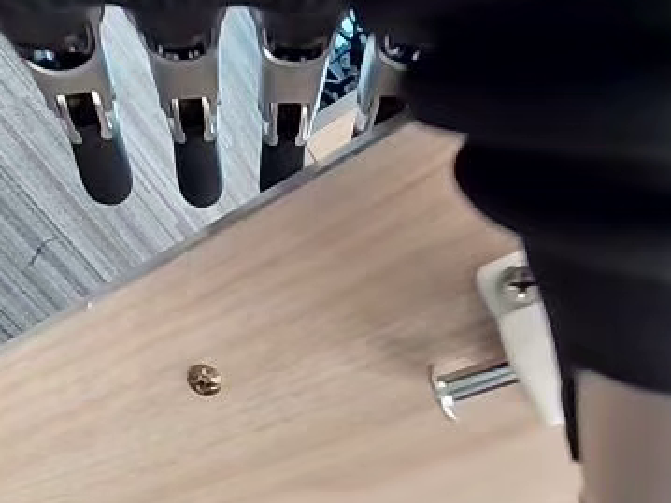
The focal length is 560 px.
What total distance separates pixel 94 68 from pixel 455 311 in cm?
9.7

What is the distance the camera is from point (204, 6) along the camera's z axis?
7.3 cm

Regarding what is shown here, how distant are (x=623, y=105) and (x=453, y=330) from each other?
69 mm

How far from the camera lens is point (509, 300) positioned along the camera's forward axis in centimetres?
10.4

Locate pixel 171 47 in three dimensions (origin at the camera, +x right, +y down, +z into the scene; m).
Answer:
(-0.038, -0.047, 0.132)

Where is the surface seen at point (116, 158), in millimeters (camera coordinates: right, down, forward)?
(-66, -28, 166)

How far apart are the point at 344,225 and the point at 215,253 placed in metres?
0.03

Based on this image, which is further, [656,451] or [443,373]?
[443,373]

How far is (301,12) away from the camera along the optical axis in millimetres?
75

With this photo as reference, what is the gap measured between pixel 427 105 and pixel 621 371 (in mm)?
32

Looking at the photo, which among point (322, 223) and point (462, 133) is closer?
point (462, 133)

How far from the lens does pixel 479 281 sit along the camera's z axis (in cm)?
10.6

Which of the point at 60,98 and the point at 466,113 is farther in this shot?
the point at 60,98

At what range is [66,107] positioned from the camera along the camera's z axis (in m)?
0.14

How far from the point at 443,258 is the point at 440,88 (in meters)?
0.05

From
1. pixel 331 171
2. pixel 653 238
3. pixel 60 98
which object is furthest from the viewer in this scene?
pixel 60 98

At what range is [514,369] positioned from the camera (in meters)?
0.11

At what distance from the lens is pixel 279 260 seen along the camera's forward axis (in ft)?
0.38

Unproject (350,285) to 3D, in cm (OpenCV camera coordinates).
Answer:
(0.3, 0.7, 11.3)

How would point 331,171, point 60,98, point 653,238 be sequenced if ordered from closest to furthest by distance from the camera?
point 653,238 → point 331,171 → point 60,98

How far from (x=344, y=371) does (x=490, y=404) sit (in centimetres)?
3.0

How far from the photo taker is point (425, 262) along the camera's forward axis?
108 millimetres

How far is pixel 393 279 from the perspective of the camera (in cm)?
11.0
